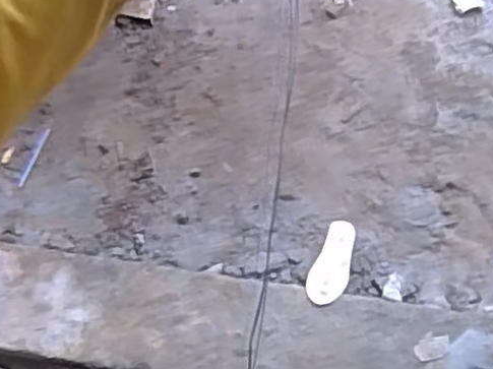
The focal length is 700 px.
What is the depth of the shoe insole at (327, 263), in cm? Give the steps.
Edge pixels: (352, 224), (315, 305)
True size ≈ 21.7 cm
Size in pixels = √((352 − 315)² + (305 − 224)²) = 89 px
Distance = focal length × true size ÷ size in pixels = 700 × 21.7 ÷ 89 = 170.7 cm
